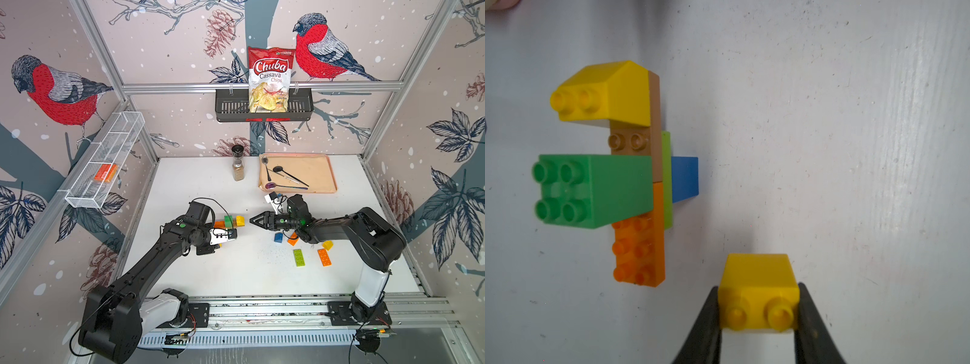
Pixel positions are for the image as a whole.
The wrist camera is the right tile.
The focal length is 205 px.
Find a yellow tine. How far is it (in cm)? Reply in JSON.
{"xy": [621, 91], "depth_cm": 10.3}
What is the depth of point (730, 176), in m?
0.175
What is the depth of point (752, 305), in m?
0.078
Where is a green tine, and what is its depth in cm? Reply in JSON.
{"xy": [613, 188], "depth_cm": 10.2}
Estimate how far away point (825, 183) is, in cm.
15.7
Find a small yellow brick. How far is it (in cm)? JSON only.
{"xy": [759, 284], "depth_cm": 8.0}
